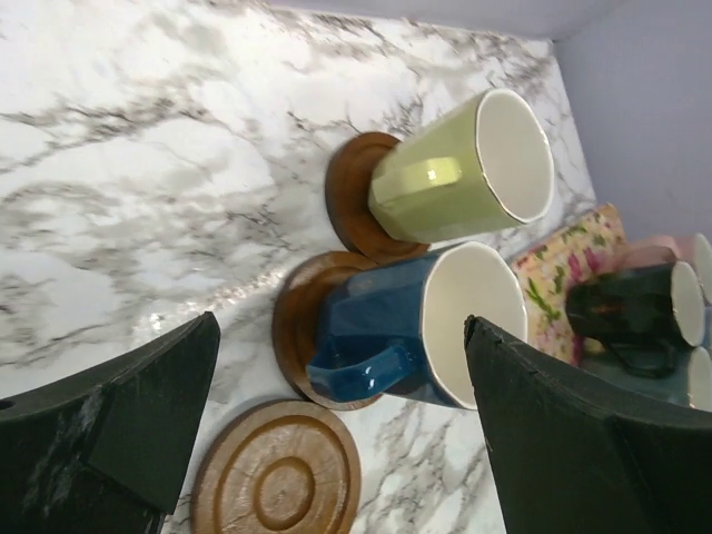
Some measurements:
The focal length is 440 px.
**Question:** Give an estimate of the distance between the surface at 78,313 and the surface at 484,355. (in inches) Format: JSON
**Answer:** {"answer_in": 7.8}

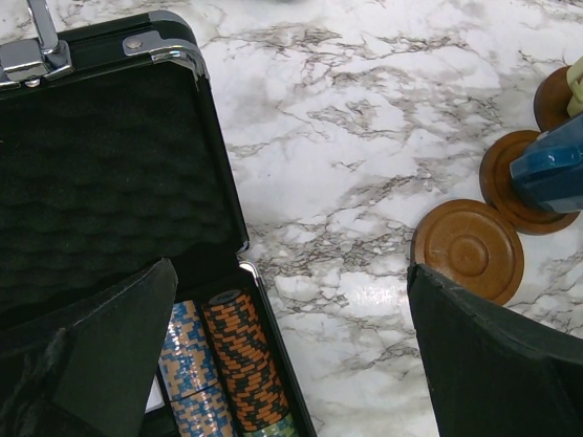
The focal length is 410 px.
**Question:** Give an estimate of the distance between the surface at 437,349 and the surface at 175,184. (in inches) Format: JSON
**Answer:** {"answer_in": 7.3}

